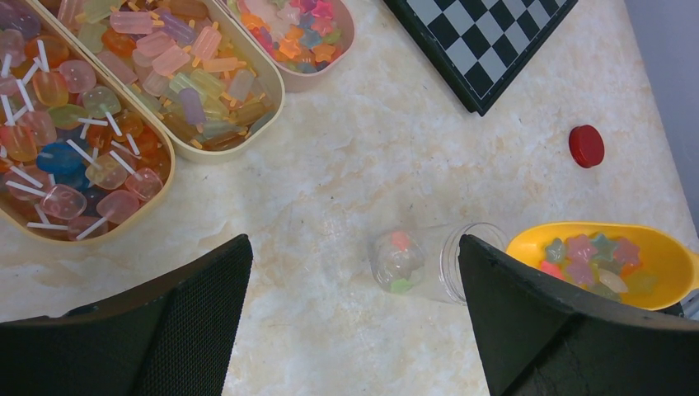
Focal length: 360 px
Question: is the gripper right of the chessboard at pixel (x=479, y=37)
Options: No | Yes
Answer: No

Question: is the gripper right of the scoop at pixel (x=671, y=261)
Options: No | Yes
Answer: No

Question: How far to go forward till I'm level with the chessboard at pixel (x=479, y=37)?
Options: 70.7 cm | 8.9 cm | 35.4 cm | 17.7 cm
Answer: 35.4 cm

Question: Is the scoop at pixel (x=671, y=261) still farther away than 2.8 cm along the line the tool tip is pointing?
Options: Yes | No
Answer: Yes

